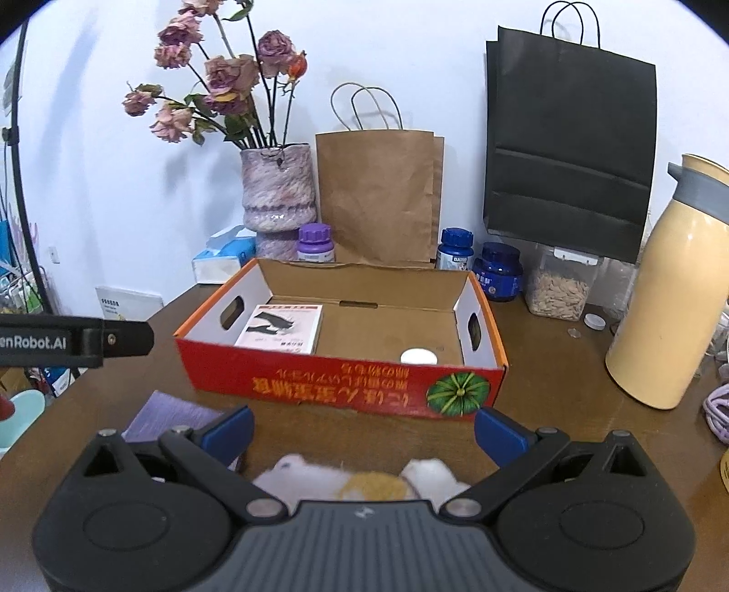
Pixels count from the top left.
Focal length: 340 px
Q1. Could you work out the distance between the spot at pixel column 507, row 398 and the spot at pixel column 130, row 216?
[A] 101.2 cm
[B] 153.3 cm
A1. [A] 101.2 cm

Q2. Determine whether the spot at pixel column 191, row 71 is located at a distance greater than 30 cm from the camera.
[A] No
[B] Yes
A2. [B] Yes

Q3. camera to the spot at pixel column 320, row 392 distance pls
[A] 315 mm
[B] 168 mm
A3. [A] 315 mm

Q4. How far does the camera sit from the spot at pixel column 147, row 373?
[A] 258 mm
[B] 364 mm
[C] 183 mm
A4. [B] 364 mm

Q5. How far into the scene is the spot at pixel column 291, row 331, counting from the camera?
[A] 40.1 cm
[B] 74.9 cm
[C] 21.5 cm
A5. [A] 40.1 cm

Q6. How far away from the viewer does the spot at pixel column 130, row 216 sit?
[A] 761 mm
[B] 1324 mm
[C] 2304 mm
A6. [A] 761 mm

